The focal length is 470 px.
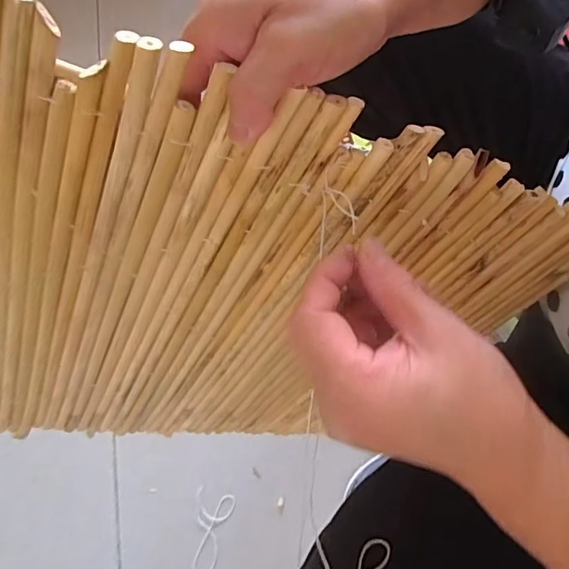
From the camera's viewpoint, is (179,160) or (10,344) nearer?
(179,160)

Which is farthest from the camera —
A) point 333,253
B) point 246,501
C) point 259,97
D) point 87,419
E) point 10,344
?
point 246,501

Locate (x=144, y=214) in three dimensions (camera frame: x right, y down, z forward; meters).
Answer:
(-0.074, -0.043, 0.277)

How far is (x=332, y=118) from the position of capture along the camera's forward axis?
21.5 centimetres

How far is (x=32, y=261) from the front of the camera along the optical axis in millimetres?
314

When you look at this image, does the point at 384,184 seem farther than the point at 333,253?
Yes

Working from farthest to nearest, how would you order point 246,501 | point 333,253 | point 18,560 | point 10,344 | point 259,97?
point 18,560 > point 246,501 > point 10,344 > point 333,253 > point 259,97

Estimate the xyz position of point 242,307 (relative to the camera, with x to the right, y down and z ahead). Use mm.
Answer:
(-27, 12, 364)

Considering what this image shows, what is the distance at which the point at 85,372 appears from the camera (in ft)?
1.460

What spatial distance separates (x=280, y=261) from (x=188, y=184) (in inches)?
3.25

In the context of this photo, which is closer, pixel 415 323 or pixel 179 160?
pixel 415 323

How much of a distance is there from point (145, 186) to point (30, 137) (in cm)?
5.4

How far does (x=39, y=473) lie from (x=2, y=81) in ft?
2.533

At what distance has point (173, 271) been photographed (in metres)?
0.322

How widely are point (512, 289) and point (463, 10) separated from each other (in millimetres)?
212

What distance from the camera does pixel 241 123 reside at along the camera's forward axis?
20.7 centimetres

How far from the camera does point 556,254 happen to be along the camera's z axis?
0.308 meters

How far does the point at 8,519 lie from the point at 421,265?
0.784 metres

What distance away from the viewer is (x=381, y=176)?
24.7 centimetres

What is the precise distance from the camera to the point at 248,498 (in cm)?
74.6

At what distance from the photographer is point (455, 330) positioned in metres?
0.202

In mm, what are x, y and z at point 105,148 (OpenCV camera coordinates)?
(-83, -68, 237)

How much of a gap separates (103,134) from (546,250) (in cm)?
27.8
